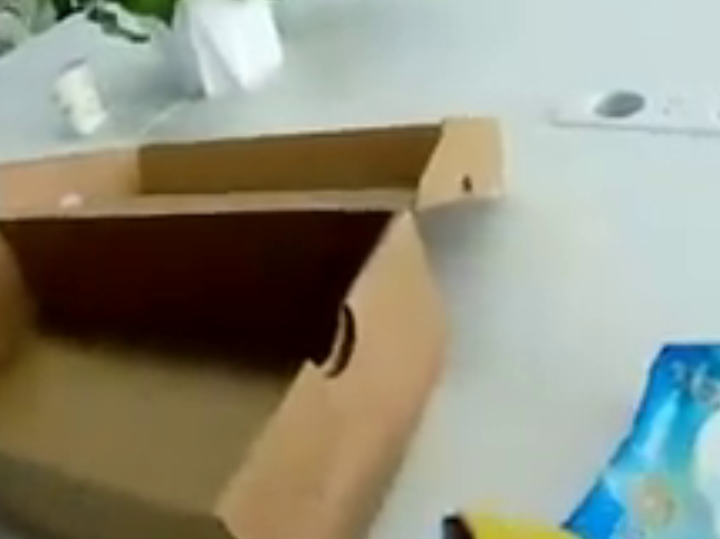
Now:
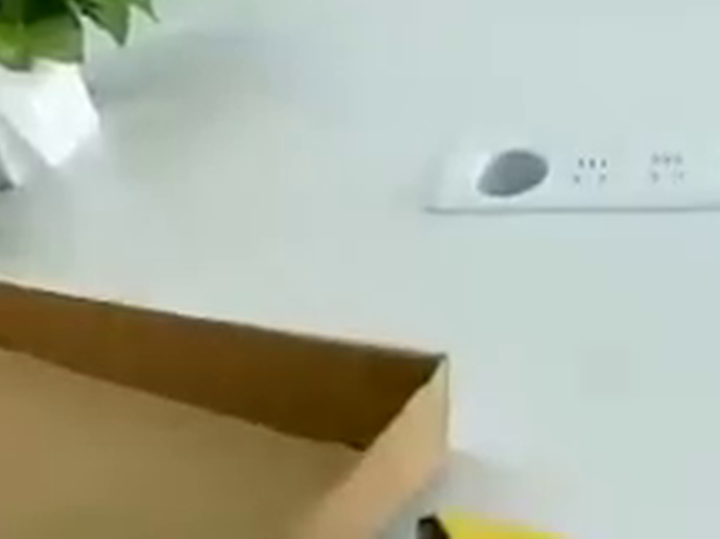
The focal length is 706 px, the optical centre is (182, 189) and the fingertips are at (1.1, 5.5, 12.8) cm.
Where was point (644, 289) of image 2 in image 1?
[704, 181]
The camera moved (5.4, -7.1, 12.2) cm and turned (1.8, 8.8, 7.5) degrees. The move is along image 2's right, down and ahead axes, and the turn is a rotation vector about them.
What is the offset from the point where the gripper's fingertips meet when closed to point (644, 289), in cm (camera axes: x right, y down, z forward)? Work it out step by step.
In image 1: (704, 181)
Lens distortion: too large to triangulate
Depth: about 24.7 cm
Right of the camera: about 19.3 cm
Down from the camera: about 4.2 cm
From the fingertips = (right, down, depth) - fingertips = (19.3, 4.2, 24.7) - (1.1, 5.5, 12.8) = (18.2, -1.3, 11.9) cm
Between the fingers? no
